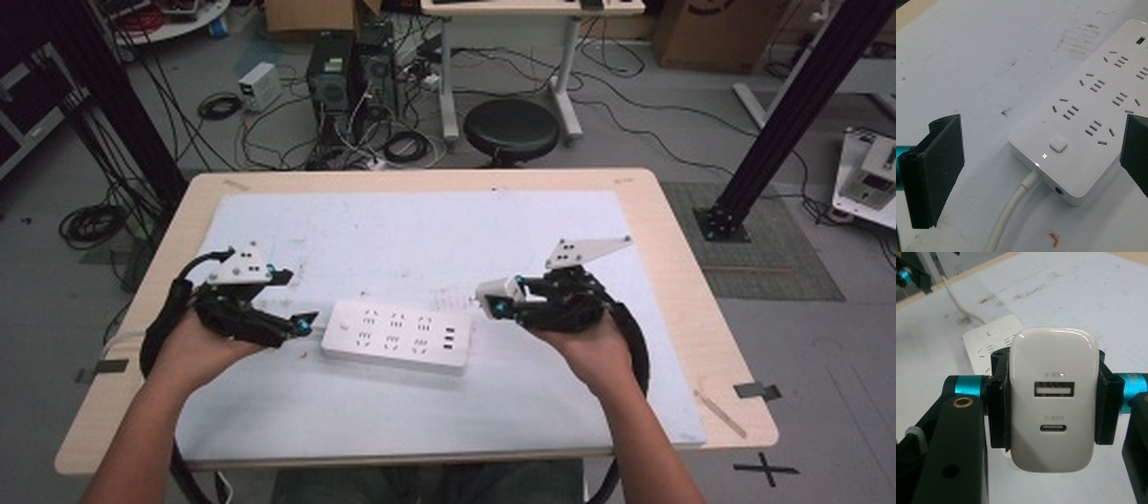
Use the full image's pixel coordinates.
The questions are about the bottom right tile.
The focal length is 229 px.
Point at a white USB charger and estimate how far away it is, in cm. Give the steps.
Position in the image: (1053, 398)
Edges: (1054, 328), (1054, 472)
Apparent span = 472 - 328 = 144 px
Actual span: about 6.0 cm
Depth = focal length * actual span / apparent span = 229 * 6.0 / 144 = 9.5 cm
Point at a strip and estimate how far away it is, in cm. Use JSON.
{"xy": [985, 343], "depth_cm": 31.7}
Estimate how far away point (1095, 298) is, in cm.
38.4
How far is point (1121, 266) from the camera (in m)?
0.436
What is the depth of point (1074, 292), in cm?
40.9
